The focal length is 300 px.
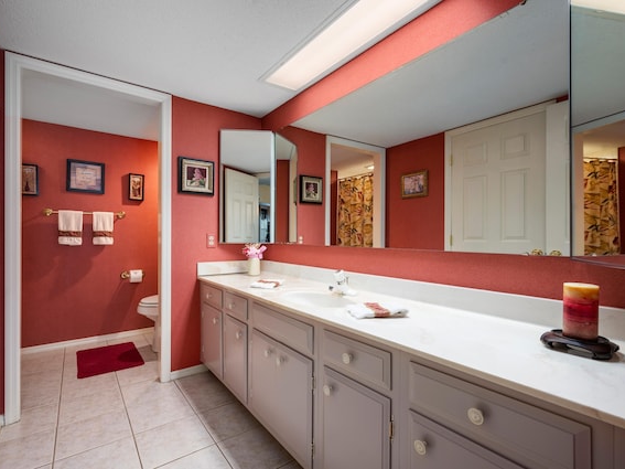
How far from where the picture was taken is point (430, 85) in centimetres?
150

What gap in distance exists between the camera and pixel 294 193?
8.05ft

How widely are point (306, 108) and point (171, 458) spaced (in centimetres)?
244

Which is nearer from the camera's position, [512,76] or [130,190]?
[512,76]

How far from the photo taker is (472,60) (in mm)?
1345

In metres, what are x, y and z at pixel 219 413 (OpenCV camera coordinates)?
(-0.64, 1.23, 2.02)

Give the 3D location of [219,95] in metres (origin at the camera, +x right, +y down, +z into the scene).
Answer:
(-0.78, -1.17, 2.46)

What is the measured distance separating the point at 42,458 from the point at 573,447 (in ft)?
7.76

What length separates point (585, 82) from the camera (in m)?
1.02

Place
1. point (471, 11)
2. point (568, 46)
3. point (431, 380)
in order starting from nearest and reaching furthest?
point (431, 380) → point (568, 46) → point (471, 11)

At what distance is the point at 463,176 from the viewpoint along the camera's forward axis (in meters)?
1.37

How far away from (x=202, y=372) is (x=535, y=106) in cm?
292

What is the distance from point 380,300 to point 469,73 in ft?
3.92

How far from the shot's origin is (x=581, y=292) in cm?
95

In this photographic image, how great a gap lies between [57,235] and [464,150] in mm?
3860

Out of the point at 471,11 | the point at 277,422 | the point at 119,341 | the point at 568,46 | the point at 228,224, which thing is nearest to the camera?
the point at 568,46

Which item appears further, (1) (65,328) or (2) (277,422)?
(1) (65,328)

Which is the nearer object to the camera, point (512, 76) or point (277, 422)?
point (512, 76)

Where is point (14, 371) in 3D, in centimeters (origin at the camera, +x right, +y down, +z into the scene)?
(-195, 89, 189)

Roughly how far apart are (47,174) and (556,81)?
416 centimetres

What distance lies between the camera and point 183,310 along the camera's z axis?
2.55m

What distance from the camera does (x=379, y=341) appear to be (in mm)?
1048

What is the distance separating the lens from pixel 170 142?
7.99 feet
